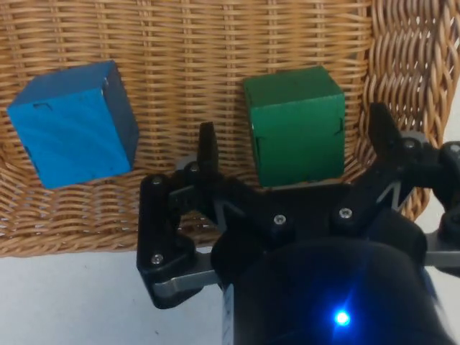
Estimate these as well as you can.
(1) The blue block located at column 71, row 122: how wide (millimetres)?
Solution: 63
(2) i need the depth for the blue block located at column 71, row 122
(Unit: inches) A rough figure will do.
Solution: 9
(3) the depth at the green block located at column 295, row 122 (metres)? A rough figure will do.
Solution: 0.24
